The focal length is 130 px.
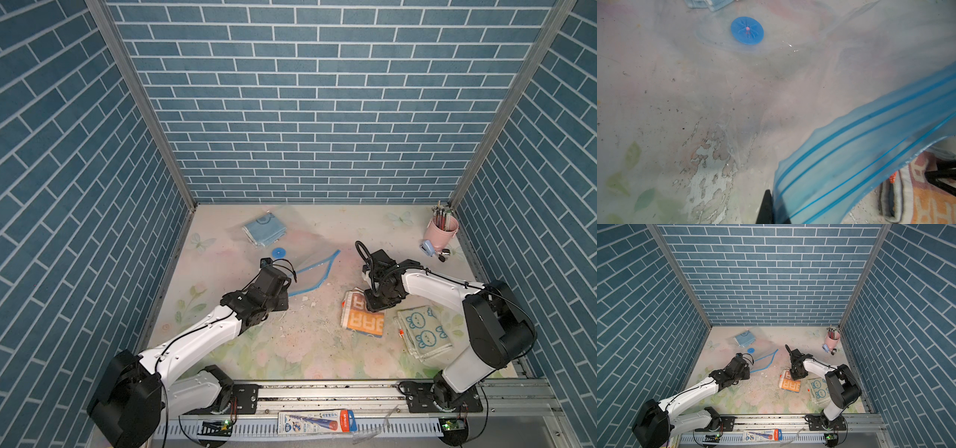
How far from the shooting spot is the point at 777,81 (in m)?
0.210

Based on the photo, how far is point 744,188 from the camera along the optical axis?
174 millimetres

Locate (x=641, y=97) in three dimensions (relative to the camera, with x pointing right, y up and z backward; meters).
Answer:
(-0.174, 0.029, -0.167)

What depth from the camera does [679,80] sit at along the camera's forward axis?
180 mm

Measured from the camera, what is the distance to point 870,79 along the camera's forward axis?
0.251 metres

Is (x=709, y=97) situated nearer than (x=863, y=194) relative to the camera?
Yes

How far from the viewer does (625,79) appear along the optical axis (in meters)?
0.167

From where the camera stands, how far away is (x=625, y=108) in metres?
0.162

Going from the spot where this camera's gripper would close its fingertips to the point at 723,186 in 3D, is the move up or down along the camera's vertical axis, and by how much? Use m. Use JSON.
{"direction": "down", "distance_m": 0.033}

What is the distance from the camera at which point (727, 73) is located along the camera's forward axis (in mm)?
195

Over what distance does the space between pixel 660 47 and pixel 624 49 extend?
42 millimetres

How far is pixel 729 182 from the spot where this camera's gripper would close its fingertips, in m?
0.100

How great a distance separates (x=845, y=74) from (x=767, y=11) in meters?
0.181

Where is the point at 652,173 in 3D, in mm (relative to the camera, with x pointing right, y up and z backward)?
(-150, -62, -156)

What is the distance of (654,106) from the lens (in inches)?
6.63

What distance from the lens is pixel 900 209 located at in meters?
0.188

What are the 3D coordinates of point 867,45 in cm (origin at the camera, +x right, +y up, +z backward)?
(20.2, 14.8, -26.6)

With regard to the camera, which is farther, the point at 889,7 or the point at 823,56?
the point at 889,7

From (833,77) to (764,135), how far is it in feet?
0.536

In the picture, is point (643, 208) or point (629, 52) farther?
point (629, 52)

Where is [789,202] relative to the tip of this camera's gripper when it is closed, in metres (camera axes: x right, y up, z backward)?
(0.025, -0.063, -0.089)

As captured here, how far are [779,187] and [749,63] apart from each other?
0.187 metres

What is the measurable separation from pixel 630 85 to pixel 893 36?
19.55 inches

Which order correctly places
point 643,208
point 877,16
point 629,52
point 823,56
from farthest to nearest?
1. point 877,16
2. point 823,56
3. point 629,52
4. point 643,208

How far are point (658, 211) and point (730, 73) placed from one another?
0.191 m

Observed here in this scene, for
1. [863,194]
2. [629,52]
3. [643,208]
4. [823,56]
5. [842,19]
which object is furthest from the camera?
[842,19]

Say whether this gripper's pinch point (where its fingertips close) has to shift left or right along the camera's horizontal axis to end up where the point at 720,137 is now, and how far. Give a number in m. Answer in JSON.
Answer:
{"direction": "left", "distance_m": 0.074}
